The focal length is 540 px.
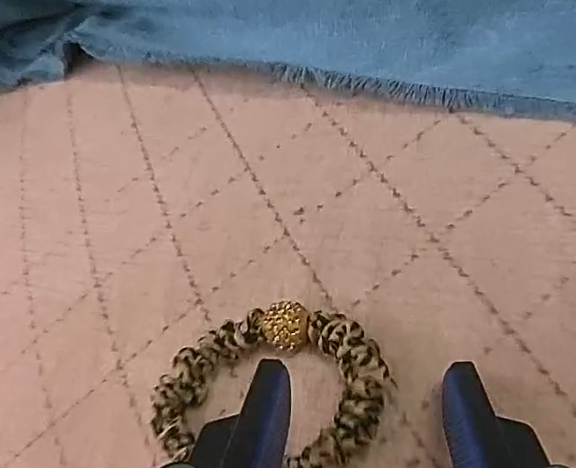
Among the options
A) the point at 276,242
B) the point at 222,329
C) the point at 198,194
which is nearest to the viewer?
the point at 222,329

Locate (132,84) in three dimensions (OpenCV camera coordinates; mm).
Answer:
(-78, -72, 250)

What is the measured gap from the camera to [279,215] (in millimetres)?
173

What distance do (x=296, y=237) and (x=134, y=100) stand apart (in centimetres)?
12.4

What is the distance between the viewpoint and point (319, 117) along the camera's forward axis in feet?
0.625

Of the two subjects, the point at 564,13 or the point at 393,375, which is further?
the point at 564,13

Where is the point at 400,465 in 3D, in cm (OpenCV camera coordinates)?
(2.6, 5.6, 12.0)

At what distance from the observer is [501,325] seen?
12.8cm

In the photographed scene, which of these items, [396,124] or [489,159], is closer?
[489,159]

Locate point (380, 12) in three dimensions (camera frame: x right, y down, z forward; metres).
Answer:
(0.033, -0.085, 0.191)

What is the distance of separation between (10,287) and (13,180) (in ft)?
0.225

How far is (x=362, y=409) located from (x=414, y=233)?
5.4cm

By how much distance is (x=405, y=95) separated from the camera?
18.2 centimetres

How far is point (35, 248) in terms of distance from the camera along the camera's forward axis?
0.698 feet

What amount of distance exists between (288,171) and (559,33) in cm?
10.8

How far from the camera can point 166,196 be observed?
0.648 ft

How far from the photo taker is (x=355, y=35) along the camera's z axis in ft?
0.639

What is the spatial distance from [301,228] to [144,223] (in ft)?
0.209

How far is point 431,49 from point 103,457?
17.6 centimetres

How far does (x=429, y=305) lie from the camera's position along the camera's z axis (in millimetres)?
139

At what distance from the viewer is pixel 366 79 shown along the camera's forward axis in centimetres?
18.7

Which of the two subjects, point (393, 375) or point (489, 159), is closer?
point (393, 375)

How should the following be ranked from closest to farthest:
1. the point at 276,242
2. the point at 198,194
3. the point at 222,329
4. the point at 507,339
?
the point at 507,339, the point at 222,329, the point at 276,242, the point at 198,194
